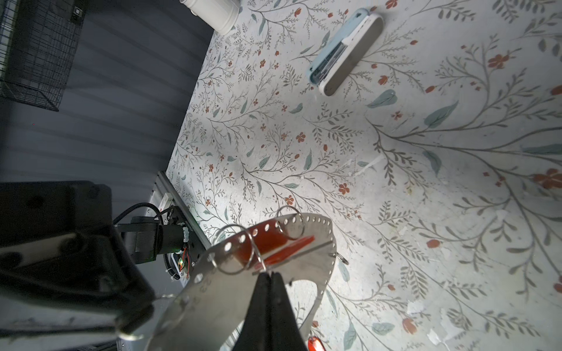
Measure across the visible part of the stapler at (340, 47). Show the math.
True span ≈ 4.8 cm
Opposite edges: (331, 39), (358, 61)
Span in the image = √((358 - 331)² + (61 - 39)²) = 35 px
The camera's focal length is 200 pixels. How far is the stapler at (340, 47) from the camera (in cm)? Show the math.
Depth = focal length · true span / span in the image = 200 · 4.8 / 35 = 27.4 cm
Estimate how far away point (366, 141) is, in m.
0.251
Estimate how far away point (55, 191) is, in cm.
11.5
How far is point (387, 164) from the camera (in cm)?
23.1
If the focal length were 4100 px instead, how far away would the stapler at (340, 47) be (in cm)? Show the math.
Depth = focal length · true span / span in the image = 4100 · 4.8 / 35 = 562.3 cm
